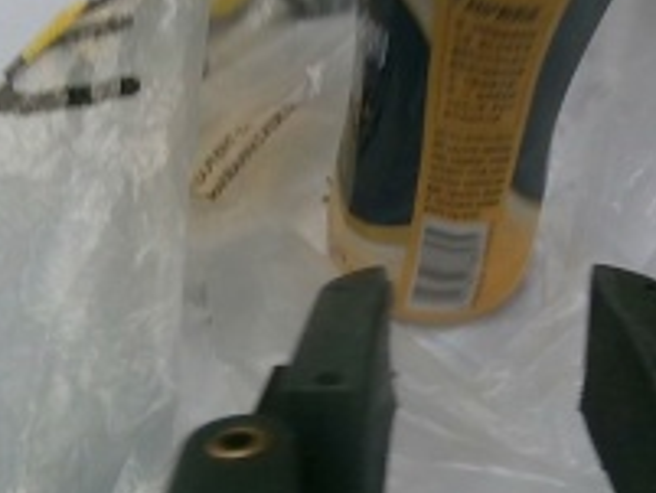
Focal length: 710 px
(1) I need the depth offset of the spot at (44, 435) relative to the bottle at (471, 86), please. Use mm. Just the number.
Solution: 32
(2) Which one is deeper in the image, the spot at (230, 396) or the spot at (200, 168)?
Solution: spot at (200, 168)
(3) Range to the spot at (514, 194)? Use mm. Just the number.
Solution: 167
